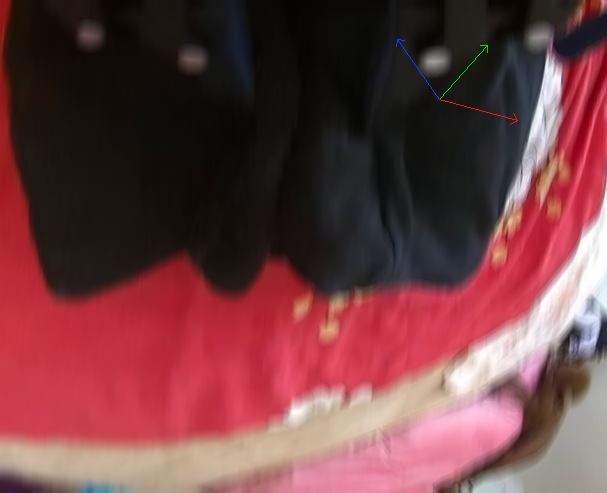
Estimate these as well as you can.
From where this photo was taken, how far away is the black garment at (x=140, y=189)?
121 mm
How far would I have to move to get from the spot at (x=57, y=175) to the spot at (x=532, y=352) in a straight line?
1032 mm
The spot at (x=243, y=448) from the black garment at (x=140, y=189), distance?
395 mm
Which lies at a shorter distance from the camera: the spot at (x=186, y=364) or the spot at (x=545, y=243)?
The spot at (x=186, y=364)
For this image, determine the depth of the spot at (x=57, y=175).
105 mm
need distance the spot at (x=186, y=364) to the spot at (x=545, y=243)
354 mm
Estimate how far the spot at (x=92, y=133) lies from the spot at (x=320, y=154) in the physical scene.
80 mm
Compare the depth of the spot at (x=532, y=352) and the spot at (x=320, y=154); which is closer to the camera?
The spot at (x=320, y=154)
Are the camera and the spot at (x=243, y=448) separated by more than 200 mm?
Yes
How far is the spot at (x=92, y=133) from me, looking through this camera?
101 mm
